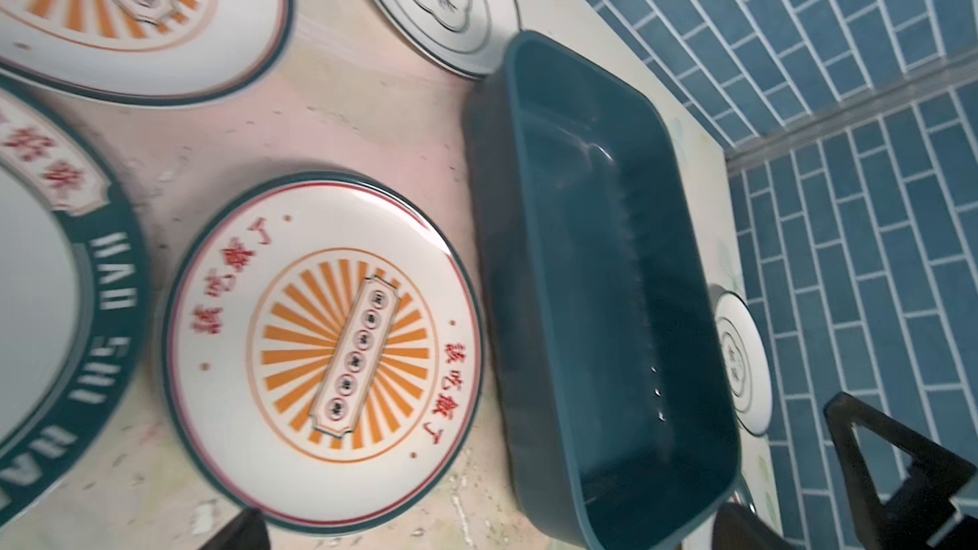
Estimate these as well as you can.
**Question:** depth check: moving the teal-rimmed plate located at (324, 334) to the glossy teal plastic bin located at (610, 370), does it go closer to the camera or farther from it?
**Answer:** farther

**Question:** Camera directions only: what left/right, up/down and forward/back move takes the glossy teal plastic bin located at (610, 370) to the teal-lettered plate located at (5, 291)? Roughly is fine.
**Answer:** 304 millimeters to the left, 84 millimeters up, 246 millimeters back

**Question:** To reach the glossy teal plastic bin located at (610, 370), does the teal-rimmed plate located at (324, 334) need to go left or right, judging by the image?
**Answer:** right

